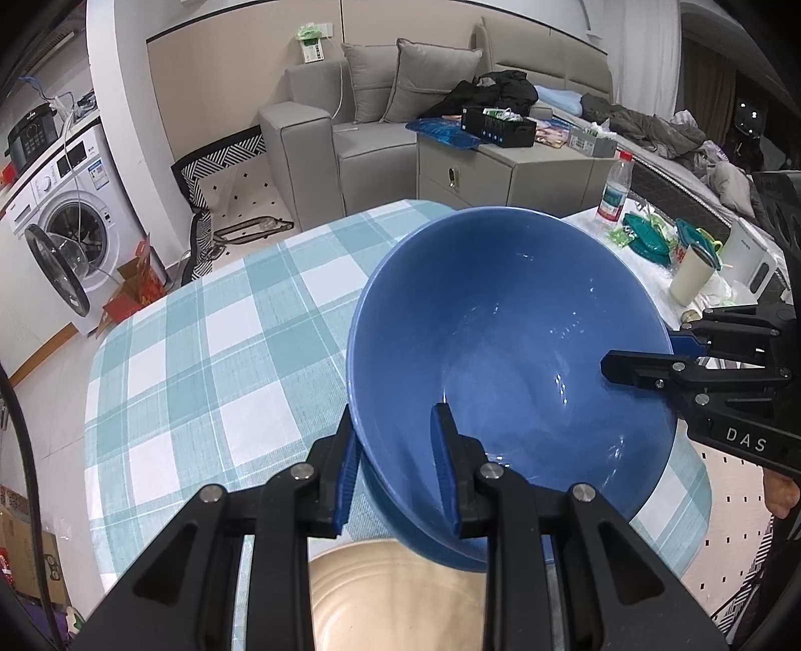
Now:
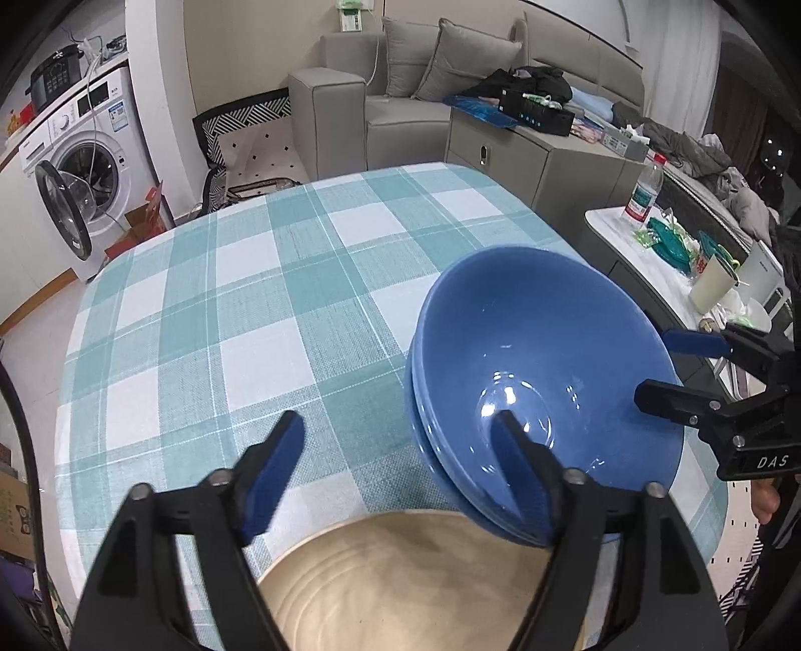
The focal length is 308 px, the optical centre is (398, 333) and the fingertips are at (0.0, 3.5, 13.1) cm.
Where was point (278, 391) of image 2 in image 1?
[272, 447]
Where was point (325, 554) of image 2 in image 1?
[318, 575]
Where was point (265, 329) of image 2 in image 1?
[256, 393]
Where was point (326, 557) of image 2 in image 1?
[319, 577]
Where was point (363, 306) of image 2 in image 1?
[336, 365]
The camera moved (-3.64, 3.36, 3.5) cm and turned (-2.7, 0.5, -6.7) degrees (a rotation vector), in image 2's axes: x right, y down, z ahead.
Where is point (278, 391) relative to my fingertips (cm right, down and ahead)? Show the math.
Same point in image 1: (272, 447)
Lens distortion: too large to triangulate
Depth by eye ≈ 21.7 cm
Right of the camera ≈ -9.1 cm
Down from the camera ≈ 4.4 cm
From the fingertips = (right, down, depth) - fingertips = (-9.1, 4.4, 21.7) - (0.0, 3.5, 13.1) = (-9.1, 0.9, 8.6) cm
Would closing now pinch that exact spot? no
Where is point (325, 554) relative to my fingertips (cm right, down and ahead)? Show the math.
Same point in image 1: (318, 575)
Lens distortion: too large to triangulate
Depth by eye ≈ 13.6 cm
Right of the camera ≈ -4.1 cm
Down from the camera ≈ 12.4 cm
From the fingertips = (right, down, depth) - fingertips = (-4.1, 12.4, 13.6) - (0.0, 3.5, 13.1) = (-4.1, 8.9, 0.5) cm
Would closing now pinch that exact spot? no
